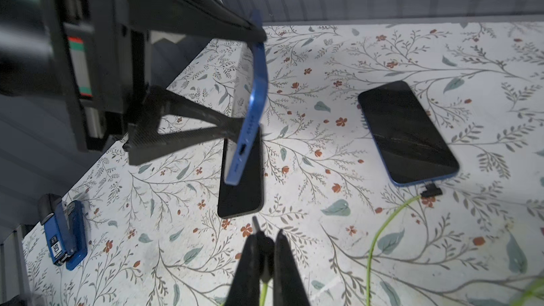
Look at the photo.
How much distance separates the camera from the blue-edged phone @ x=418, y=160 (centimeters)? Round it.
26
